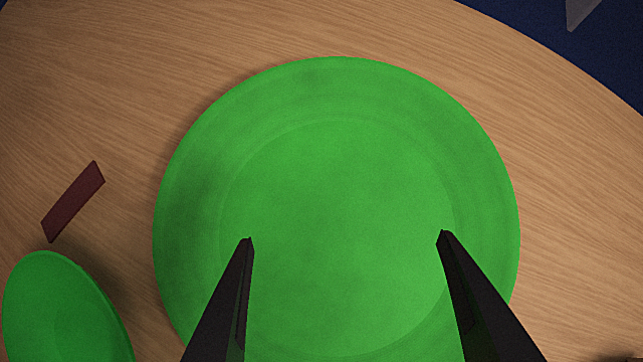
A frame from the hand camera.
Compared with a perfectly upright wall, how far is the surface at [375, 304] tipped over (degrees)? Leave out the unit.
90
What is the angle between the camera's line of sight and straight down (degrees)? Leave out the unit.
12
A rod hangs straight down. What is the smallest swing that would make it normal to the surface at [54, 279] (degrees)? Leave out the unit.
40
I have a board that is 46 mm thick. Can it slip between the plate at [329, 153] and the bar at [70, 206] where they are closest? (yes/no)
yes
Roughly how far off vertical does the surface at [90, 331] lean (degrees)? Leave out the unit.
90
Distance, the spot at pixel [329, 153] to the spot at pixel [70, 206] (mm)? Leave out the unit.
221
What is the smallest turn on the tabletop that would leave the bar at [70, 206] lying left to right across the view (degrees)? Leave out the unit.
41
